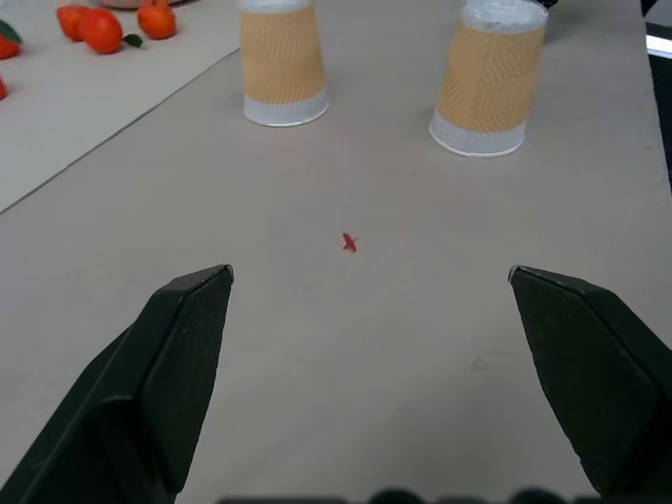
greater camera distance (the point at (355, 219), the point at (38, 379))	the point at (355, 219)
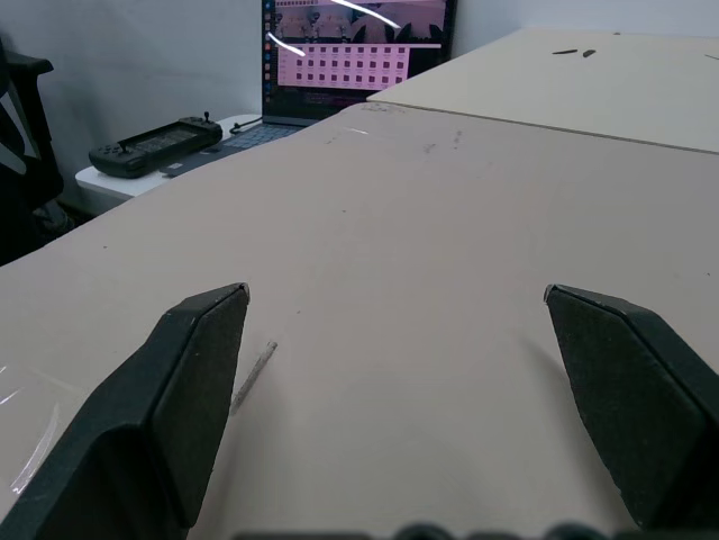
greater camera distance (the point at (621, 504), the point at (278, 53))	the point at (278, 53)
